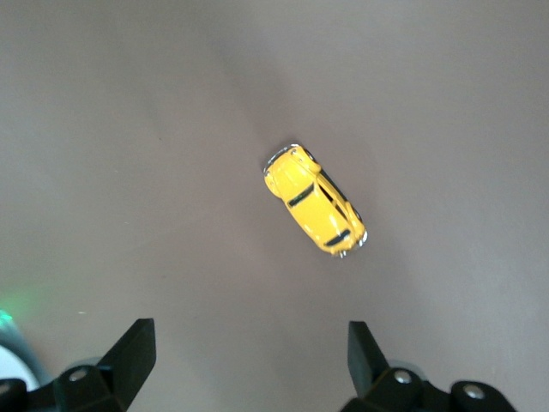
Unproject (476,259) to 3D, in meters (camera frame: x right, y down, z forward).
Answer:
(0.181, 0.047, 0.298)

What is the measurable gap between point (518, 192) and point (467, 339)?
0.150 metres

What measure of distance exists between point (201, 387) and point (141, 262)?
176 millimetres

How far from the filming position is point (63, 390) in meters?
0.099

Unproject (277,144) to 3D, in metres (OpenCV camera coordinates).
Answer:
(0.001, -0.058, 0.306)

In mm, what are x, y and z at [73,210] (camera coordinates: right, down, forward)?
(-229, 4, 372)

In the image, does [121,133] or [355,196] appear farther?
[121,133]

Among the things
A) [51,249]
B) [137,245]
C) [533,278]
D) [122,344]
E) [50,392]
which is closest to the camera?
[50,392]

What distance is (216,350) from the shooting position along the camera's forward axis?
38.8cm

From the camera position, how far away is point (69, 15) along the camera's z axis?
308 mm

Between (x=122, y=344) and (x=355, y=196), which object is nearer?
(x=122, y=344)

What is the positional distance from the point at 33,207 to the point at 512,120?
1.608 feet

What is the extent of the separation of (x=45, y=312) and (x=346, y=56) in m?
0.468

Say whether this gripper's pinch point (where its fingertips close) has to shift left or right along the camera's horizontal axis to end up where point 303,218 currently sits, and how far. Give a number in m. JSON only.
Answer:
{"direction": "right", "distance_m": 0.034}

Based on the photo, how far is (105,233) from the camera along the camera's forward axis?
372 mm

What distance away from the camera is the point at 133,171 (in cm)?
34.2

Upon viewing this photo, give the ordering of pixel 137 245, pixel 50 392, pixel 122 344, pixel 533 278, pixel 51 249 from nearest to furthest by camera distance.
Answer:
1. pixel 50 392
2. pixel 122 344
3. pixel 533 278
4. pixel 137 245
5. pixel 51 249

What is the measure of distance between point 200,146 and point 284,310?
190mm

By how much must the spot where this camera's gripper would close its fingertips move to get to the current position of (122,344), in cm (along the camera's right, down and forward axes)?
(-4.8, -0.8, -3.9)

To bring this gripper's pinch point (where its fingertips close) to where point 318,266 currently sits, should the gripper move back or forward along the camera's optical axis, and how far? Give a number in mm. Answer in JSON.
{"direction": "forward", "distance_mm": 168}

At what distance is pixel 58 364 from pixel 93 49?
411mm

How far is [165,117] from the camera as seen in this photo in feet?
1.044

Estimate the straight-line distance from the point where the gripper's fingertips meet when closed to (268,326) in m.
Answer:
0.212

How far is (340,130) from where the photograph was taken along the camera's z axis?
0.291m

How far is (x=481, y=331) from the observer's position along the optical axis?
1.041 ft

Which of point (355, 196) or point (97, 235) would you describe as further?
point (97, 235)

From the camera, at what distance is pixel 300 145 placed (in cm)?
30.0
